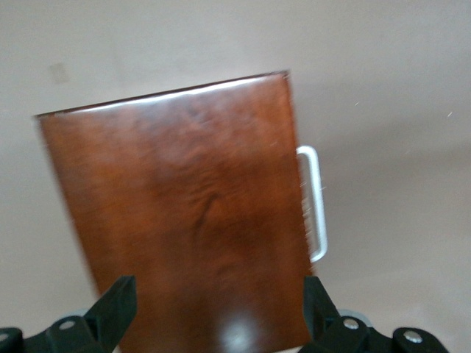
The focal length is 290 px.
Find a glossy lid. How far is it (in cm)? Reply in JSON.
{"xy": [185, 221], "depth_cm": 31.5}
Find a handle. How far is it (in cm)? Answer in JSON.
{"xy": [316, 207], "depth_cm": 55.3}
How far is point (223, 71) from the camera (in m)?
0.48
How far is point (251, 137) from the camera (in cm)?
30.1
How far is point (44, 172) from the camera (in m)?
0.49
